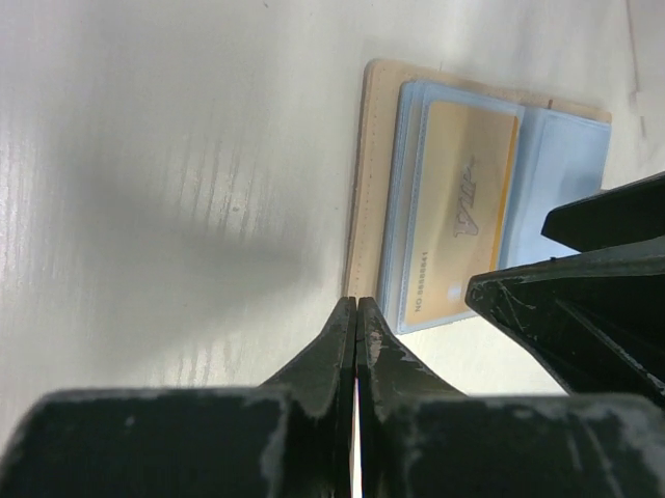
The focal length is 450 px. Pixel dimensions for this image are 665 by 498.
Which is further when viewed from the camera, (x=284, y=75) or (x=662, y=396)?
(x=284, y=75)

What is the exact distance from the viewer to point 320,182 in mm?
152

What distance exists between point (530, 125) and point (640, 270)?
0.11 m

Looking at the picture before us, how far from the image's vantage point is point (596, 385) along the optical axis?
0.12 m

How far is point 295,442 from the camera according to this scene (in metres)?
0.04

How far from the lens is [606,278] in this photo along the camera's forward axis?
0.361ft

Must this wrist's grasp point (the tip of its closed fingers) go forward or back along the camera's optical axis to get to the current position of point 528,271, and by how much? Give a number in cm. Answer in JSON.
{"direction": "back", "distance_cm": 2.0}

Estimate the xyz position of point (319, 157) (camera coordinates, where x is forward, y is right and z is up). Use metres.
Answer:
(0.150, -0.004, 0.030)

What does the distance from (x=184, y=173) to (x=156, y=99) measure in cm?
2.1

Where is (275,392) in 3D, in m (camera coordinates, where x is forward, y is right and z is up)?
(0.035, -0.004, -0.011)

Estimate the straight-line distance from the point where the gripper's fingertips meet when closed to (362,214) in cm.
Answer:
3.4

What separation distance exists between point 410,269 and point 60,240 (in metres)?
0.12

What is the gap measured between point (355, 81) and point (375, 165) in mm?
29

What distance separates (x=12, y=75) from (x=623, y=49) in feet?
0.86

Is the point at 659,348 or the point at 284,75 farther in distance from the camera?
the point at 284,75

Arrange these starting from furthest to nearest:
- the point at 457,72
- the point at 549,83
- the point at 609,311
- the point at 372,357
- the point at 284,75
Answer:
the point at 549,83 → the point at 457,72 → the point at 284,75 → the point at 609,311 → the point at 372,357

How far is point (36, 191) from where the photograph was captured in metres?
0.11

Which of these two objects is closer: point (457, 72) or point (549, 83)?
point (457, 72)

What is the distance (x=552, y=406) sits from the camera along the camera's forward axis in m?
0.03

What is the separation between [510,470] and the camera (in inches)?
1.15

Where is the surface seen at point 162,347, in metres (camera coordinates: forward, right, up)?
(0.138, -0.051, -0.029)

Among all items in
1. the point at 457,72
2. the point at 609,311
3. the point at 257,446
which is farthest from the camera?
the point at 457,72

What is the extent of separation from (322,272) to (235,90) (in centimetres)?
6.6

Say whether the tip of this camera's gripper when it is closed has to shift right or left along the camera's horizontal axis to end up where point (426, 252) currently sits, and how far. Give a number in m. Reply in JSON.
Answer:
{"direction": "right", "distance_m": 0.029}

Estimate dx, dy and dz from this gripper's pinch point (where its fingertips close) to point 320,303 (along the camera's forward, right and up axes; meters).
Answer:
(0.015, -0.013, -0.001)

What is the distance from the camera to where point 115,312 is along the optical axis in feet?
0.42

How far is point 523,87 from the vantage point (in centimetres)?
19.2
